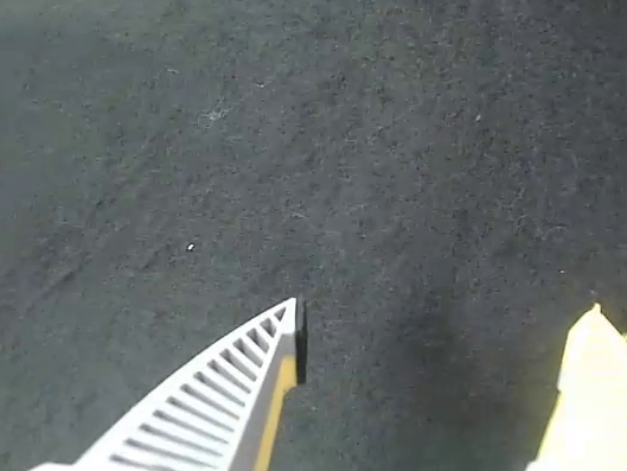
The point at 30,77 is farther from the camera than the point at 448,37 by 44 millimetres.
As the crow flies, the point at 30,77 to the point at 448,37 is 172 millimetres.
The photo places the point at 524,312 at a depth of 154 millimetres.
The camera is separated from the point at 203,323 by 178 millimetres.
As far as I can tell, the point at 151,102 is 211 millimetres from the camera.
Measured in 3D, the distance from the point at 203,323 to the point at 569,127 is 132 millimetres.
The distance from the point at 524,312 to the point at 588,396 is 61 millimetres.
